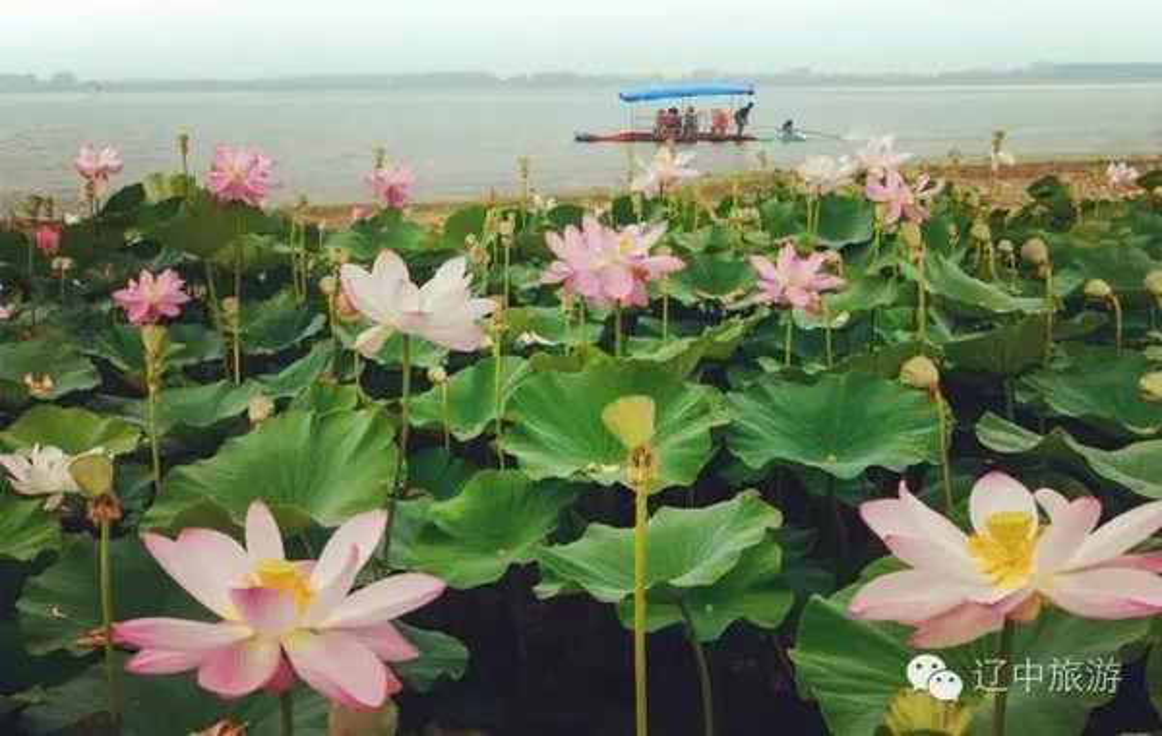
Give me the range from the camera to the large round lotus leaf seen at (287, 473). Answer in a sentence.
The photo places the large round lotus leaf seen at (287, 473) at a depth of 2.10 metres.
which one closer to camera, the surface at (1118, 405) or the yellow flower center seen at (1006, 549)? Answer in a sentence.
Looking at the surface at (1118, 405) and the yellow flower center seen at (1006, 549), the camera sits closer to the yellow flower center seen at (1006, 549).
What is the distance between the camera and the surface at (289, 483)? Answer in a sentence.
The distance from the camera to the surface at (289, 483) is 2.09 metres.
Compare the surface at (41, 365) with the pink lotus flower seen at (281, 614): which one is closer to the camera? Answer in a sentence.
Of the surface at (41, 365) and the pink lotus flower seen at (281, 614), the one in front from the camera's view is the pink lotus flower seen at (281, 614).
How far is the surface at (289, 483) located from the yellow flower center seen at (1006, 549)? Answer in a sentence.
The distance separating the surface at (289, 483) and the yellow flower center seen at (1006, 549) is roughly 0.96 metres.
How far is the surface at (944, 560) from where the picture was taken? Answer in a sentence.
From where the picture was taken, the surface at (944, 560) is about 1.34 metres away.
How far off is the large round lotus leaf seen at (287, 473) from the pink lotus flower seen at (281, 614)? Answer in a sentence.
A string stretched from the pink lotus flower seen at (281, 614) to the large round lotus leaf seen at (287, 473) would measure 0.78 metres.
